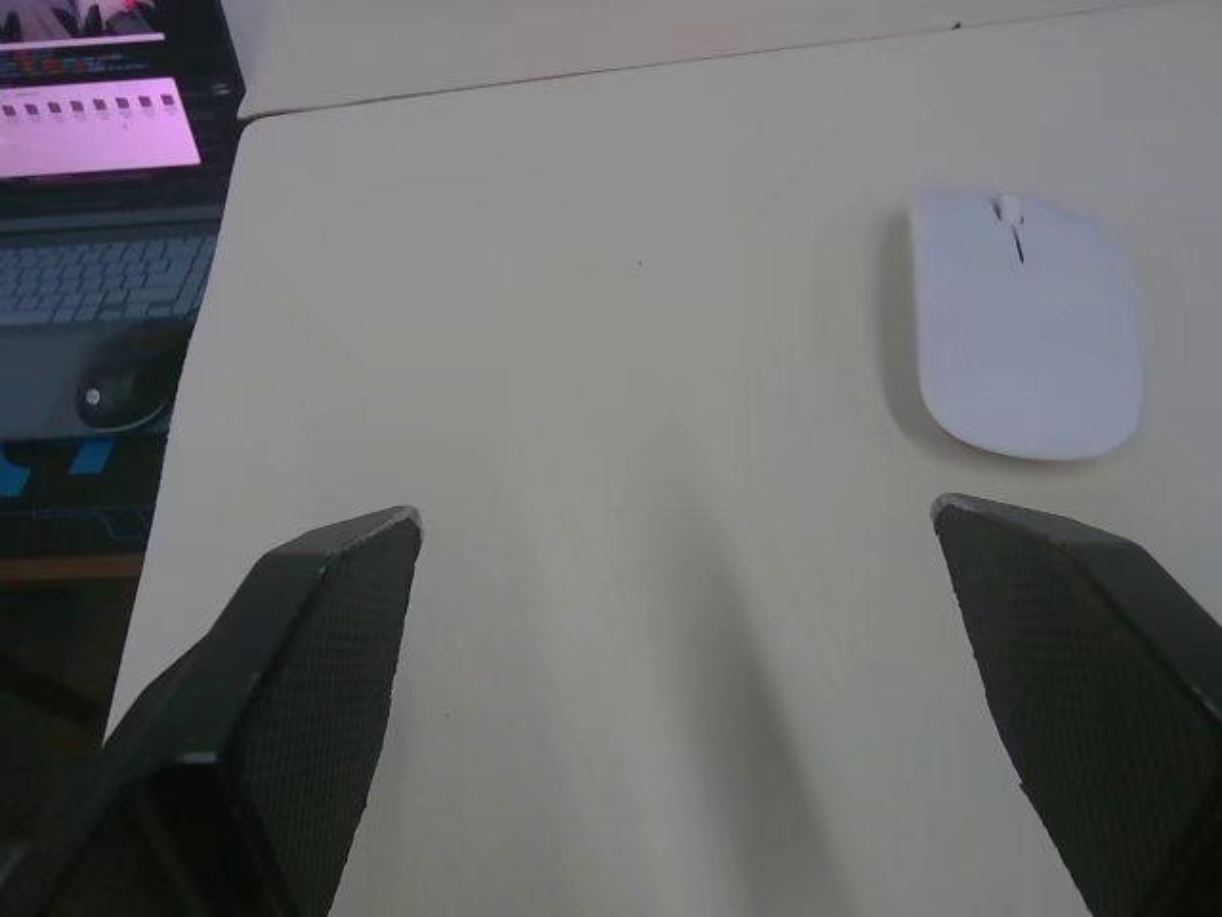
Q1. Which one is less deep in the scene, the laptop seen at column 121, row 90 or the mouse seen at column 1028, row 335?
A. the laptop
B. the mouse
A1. B

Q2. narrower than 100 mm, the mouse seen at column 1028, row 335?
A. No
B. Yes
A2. B

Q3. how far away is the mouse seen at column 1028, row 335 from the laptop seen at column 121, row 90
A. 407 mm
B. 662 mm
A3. B

